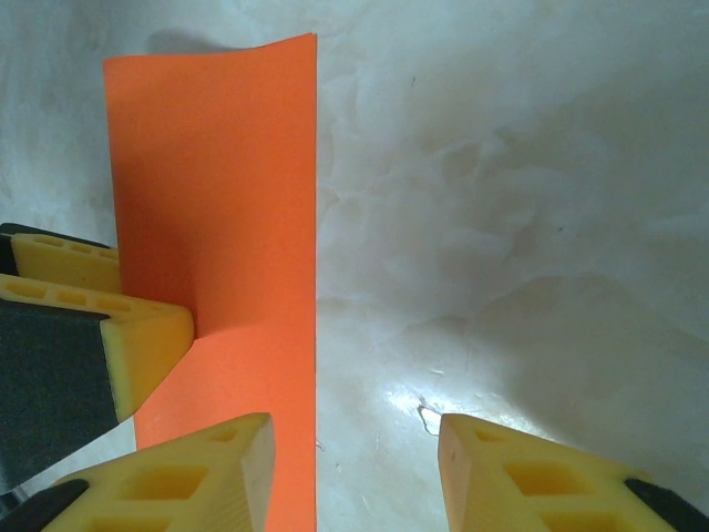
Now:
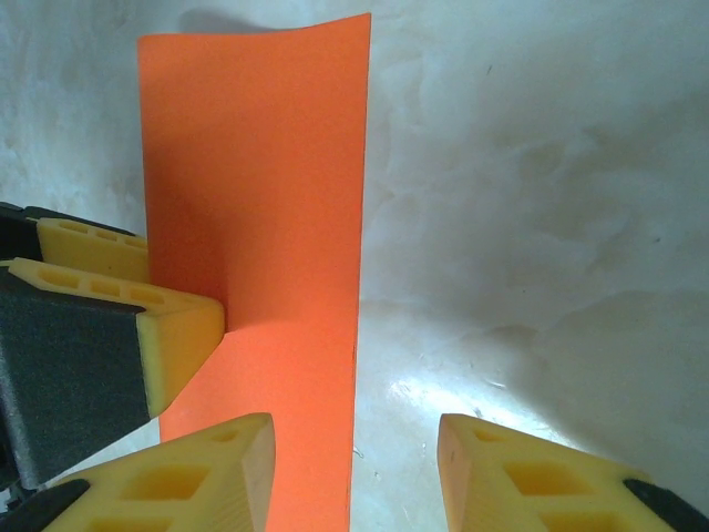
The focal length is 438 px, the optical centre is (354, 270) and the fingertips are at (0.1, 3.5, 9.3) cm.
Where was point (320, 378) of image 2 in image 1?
[284, 377]
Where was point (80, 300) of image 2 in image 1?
[45, 310]
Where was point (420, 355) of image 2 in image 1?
[369, 348]
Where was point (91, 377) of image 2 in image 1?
[57, 383]
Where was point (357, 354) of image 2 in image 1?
[316, 352]
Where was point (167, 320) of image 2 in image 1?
[133, 327]
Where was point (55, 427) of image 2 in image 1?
[24, 432]
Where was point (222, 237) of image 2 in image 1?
[189, 247]
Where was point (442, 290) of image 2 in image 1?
[385, 286]
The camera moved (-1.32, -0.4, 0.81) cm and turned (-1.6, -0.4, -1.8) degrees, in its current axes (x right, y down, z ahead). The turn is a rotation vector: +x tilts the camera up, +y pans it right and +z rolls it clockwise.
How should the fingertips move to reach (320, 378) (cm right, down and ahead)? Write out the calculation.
Match in image 1: (284, 377)
Lens distortion: small
Corrected for the turn = (284, 377) rotated by (1.6, 0.4, 1.8) degrees = (284, 362)
Shift in x = 284 - 320 = -36 px
Pixels from centre = 284 - 354 = -70 px
Depth = (focal length * move right - pixels from centre * move ahead) / shift = (438 * (-1.32) - (-70) * 0.81) / (-36) = (-578.16 - (-56.7)) / (-36) = -521.46 / (-36) = 14.5 cm
Right of the camera = (x - centre x) * depth / focal length = (320 - 354) * 14.5 / 438 = -1.1 cm
Down from the camera = (y - centre y) * depth / focal length = (378 - 270) * 14.5 / 438 = 3.6 cm
Offset = (right, down, depth) - fingertips = (-1.1, 3.6, 14.5) - (0.1, 3.5, 9.3) = (-1.2, 0.1, 5.2) cm
Between the fingers? no
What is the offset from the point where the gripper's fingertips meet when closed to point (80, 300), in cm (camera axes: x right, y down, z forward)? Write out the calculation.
Match in image 1: (45, 310)
Lens distortion: small
Corrected for the turn = (45, 310) rotated by (1.6, 0.4, 1.8) degrees = (49, 288)
Shift in x = 49 - 80 = -31 px
Pixels from centre = 49 - 354 = -305 px
Depth = (focal length * move right - pixels from centre * move ahead) / shift = (438 * (-1.32) - (-305) * 0.81) / (-31) = (-578.16 - (-247.05)) / (-31) = -331.11 / (-31) = 10.7 cm
Right of the camera = (x - centre x) * depth / focal length = (80 - 354) * 10.7 / 438 = -6.7 cm
Down from the camera = (y - centre y) * depth / focal length = (300 - 270) * 10.7 / 438 = 0.7 cm
Offset = (right, down, depth) - fingertips = (-6.7, 0.7, 10.7) - (0.1, 3.5, 9.3) = (-6.8, -2.8, 1.4) cm
Between the fingers? no
